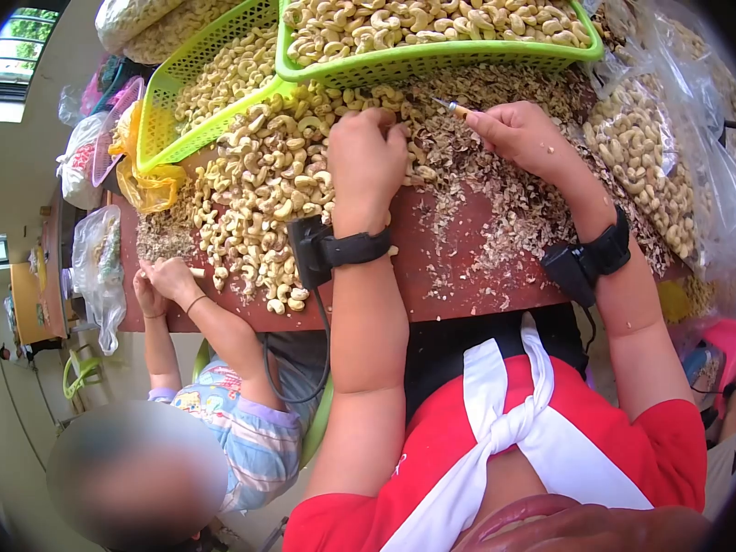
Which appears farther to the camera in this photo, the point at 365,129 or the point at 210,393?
the point at 210,393

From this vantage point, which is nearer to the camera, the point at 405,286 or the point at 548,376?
the point at 548,376

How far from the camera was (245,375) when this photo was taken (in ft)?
1.12

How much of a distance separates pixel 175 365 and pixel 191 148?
16.21 inches

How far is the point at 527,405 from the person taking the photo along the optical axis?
175mm

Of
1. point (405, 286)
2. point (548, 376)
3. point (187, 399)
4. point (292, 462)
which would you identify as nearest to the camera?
point (548, 376)

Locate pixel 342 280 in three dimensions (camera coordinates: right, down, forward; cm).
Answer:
(-2.3, 0.4, 25.5)

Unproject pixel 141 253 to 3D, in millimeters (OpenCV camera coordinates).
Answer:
(-459, -47, 439)

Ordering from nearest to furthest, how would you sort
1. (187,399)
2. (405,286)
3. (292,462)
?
(405,286) < (292,462) < (187,399)

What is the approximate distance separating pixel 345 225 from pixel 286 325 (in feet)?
0.59

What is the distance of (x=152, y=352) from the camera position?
410 millimetres

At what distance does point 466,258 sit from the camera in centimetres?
28.3

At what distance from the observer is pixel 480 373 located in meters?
0.28

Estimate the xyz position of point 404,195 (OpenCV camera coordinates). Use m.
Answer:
(0.039, -0.086, 0.295)

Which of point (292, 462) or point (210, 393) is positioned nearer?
point (292, 462)

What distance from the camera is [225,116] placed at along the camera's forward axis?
10.54 inches

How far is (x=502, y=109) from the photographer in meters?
0.19

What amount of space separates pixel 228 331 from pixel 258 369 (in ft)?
0.21

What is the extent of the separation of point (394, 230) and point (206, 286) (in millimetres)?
292

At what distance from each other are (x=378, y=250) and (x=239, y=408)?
0.30 m

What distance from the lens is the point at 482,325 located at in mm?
359

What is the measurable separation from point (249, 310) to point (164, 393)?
296 mm

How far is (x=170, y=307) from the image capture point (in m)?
0.44
